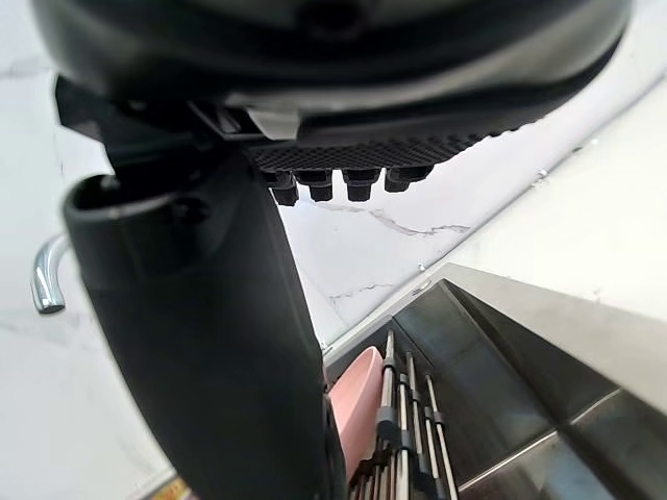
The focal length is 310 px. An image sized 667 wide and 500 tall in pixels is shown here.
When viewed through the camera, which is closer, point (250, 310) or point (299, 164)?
point (250, 310)

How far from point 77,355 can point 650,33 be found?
1076mm

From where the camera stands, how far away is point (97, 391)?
1.961 feet

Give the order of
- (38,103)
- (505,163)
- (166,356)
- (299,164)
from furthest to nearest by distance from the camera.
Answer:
(38,103) → (505,163) → (299,164) → (166,356)

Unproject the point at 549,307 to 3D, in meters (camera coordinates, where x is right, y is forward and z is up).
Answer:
(0.090, 0.136, -0.022)

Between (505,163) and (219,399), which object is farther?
(505,163)

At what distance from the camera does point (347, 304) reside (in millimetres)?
529

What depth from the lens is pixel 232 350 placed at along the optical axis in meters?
0.059

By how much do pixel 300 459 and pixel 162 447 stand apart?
0.030 meters

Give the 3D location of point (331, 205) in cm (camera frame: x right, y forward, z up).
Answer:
(-1.1, 52.6, 8.3)

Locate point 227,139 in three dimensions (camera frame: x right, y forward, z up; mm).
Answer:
(-20, 57, 21)

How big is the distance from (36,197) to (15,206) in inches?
2.28

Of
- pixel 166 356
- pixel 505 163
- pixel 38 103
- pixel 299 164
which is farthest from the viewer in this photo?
pixel 38 103

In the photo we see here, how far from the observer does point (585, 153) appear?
467mm

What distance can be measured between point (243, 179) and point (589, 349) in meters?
0.080

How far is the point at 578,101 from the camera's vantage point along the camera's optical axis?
444 millimetres

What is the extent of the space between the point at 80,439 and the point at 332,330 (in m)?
0.546

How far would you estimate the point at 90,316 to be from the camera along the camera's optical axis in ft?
1.932

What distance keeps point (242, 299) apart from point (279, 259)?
0.48 inches

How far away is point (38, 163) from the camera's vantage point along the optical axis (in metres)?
0.587

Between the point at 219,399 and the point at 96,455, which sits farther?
the point at 96,455

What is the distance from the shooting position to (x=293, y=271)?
0.238 ft

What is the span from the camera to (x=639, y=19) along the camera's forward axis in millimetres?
429
